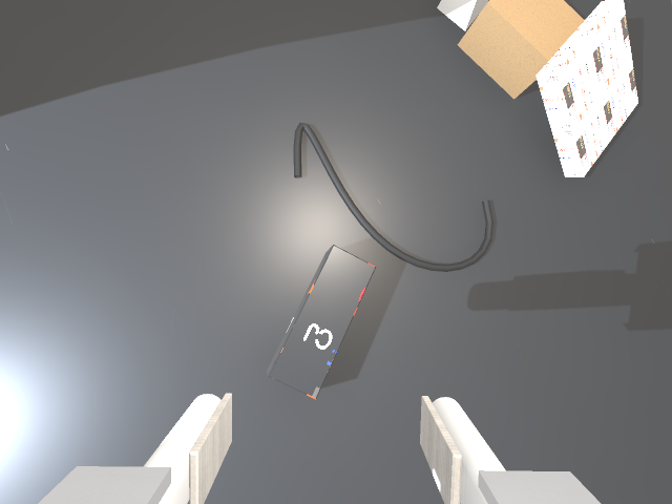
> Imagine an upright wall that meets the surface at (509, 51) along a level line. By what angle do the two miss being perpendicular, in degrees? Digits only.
90
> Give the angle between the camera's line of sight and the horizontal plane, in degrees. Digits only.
74
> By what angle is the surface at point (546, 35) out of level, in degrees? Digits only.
0
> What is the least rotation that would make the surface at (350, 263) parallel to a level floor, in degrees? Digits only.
0
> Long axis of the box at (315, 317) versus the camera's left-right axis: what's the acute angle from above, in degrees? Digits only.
64
